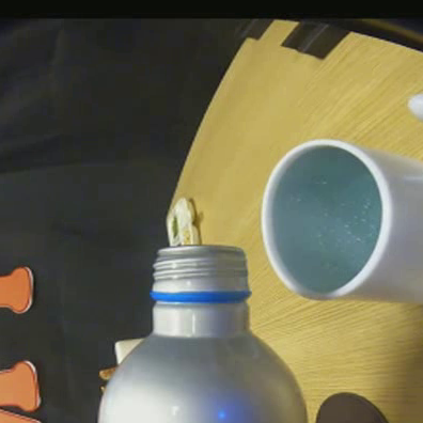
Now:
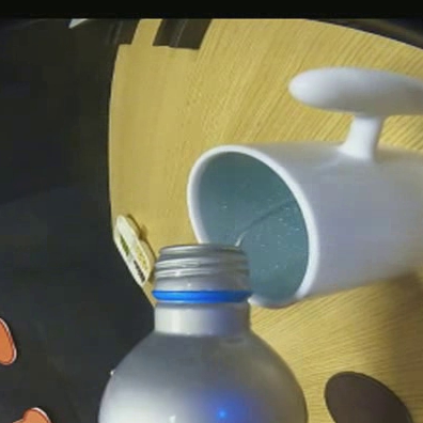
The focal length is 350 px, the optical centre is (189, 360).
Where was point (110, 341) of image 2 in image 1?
[123, 316]
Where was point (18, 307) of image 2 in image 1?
[50, 262]
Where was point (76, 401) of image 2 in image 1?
[69, 363]
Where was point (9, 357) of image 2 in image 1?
[22, 306]
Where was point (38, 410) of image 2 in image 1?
[29, 364]
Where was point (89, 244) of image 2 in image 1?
[141, 219]
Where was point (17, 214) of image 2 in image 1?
[82, 173]
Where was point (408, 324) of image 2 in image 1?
out of view
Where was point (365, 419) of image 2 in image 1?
out of view
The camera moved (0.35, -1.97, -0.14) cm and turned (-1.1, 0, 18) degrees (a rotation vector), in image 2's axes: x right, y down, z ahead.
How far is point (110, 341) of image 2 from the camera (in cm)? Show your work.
Match in image 1: (123, 316)
Lens distortion: too large to triangulate
Estimated depth ≈ 68.3 cm
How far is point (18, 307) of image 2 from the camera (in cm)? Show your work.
Match in image 1: (50, 262)
Lens distortion: too large to triangulate
Estimated depth ≈ 63.4 cm
